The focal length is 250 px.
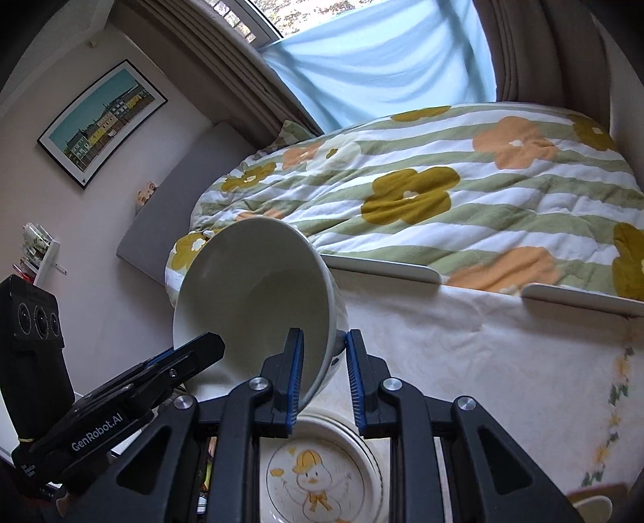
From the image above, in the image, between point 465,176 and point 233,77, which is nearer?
point 465,176

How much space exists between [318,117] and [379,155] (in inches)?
31.00

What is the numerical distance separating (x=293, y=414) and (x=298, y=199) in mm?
900

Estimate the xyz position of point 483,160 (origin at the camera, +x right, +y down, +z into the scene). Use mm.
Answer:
(454, -323, 535)

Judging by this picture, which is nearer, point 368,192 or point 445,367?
point 445,367

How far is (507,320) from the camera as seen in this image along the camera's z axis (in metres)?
0.20

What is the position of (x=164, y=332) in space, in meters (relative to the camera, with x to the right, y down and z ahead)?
(-0.928, 0.339, 1.201)

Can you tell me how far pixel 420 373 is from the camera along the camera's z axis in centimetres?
23.3

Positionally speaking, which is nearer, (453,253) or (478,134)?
(453,253)

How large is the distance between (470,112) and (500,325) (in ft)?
2.70

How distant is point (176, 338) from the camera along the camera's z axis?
0.13 meters

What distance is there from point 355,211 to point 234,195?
66.4cm

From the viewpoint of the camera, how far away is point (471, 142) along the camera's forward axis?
58.5 cm

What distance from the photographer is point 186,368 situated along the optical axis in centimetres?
11.1

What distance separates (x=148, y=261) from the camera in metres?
1.01

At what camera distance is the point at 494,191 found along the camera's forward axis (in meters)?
0.47

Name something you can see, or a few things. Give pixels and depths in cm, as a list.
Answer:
- bowl [250,297]: 16.4 cm
- duck drawing [317,474]: 20.2 cm
- cream floral cloth [483,362]: 20.1 cm
- striped flowered duvet [442,193]: 55.5 cm

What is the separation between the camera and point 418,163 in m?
0.66
